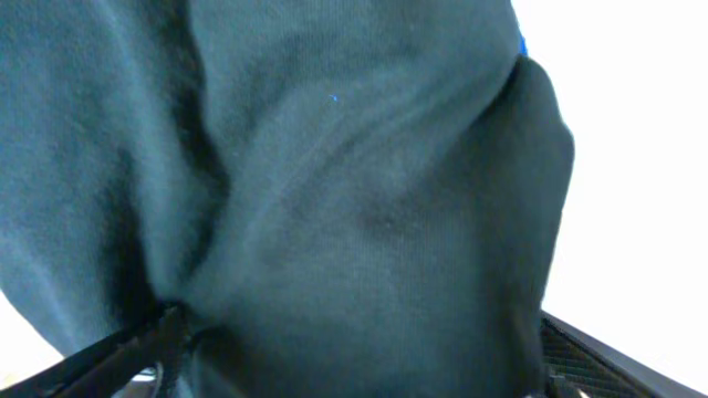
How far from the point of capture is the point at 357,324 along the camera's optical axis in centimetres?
9.0

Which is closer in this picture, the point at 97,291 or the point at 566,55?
the point at 97,291

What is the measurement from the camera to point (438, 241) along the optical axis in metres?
0.086

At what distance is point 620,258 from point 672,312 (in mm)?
42

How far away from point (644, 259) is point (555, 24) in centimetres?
13.6

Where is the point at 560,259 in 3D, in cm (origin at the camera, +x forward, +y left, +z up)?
(21.3, -12.5, -3.7)

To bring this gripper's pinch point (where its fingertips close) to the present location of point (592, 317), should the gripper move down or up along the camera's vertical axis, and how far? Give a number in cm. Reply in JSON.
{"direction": "down", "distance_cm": 3.9}

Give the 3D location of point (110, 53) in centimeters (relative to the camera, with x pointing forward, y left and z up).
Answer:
(8.9, 6.0, 3.6)

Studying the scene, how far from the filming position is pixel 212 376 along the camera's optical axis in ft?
0.307

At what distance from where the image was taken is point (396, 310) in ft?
0.286

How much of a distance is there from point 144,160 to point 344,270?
0.058m

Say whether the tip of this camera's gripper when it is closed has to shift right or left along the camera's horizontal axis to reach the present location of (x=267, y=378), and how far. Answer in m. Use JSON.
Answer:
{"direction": "left", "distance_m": 0.022}

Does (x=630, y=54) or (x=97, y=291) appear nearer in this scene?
(x=97, y=291)

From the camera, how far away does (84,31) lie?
0.087m

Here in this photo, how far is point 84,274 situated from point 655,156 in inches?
9.52

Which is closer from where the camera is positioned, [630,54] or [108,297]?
[108,297]

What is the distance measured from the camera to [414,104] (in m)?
0.084

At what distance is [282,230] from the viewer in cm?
8.9

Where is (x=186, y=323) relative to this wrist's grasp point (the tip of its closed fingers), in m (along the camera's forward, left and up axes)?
(0.000, 0.044, 0.001)

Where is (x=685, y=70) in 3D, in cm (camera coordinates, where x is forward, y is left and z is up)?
(16.4, -15.4, 5.9)

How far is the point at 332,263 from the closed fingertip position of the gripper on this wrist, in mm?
20

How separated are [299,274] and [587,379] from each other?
0.212ft

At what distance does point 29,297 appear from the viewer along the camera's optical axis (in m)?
0.099

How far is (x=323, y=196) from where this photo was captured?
3.48 inches
